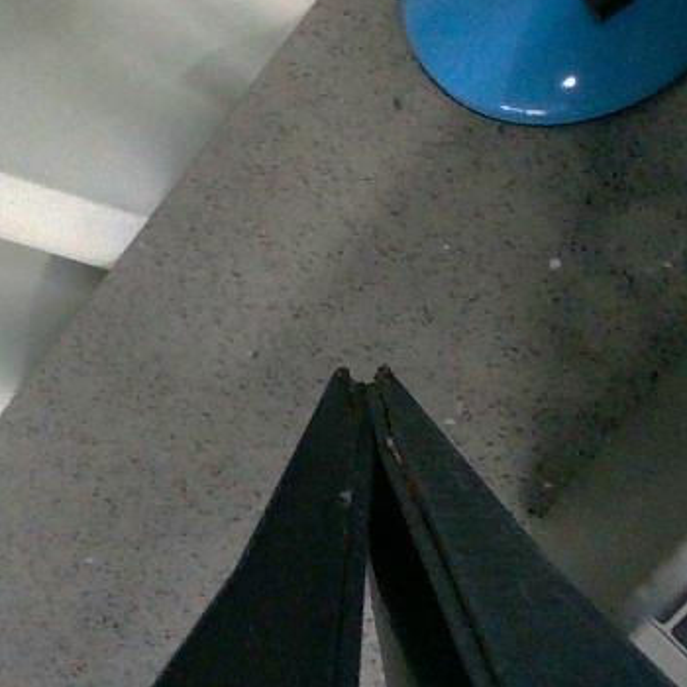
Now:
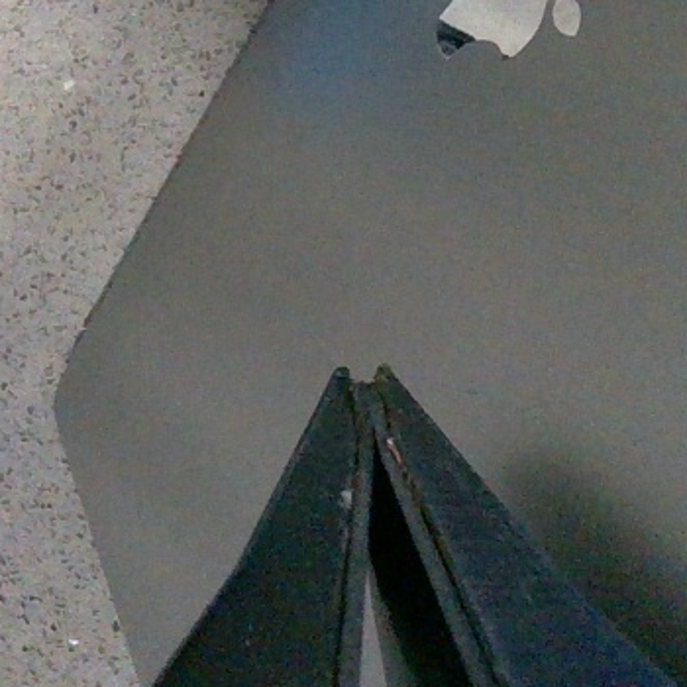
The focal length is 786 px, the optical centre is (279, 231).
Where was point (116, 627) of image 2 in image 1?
out of view
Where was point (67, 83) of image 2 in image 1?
[554, 262]
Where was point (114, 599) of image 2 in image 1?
out of view
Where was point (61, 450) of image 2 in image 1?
hidden
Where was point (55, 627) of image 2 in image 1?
out of view
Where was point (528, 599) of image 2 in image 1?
on the gripper
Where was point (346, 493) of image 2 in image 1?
on the gripper
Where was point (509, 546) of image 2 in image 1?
on the gripper
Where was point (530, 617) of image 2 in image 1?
on the gripper
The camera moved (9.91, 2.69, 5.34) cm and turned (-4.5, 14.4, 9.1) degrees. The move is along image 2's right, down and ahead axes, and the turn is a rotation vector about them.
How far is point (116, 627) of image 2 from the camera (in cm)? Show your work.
In image 1: out of view, so can't triangulate
Depth ~ 23.6 cm
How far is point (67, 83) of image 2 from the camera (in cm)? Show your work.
In image 1: (554, 262)
Lens distortion: small
Corrected for the turn = (554, 262) rotated by (4.5, -14.4, -9.1) degrees = (344, 174)
Disparity in x = 344 - 67 = 277 px
Pixels from centre = 344 - 279 = 65 px
Depth = (focal length * move right - pixels from centre * move ahead) / disparity = (786 * 9.91 - 65 * 5.34) / 277 = (7789.26 - 347.1) / 277 = 7442.16 / 277 = 26.9 cm
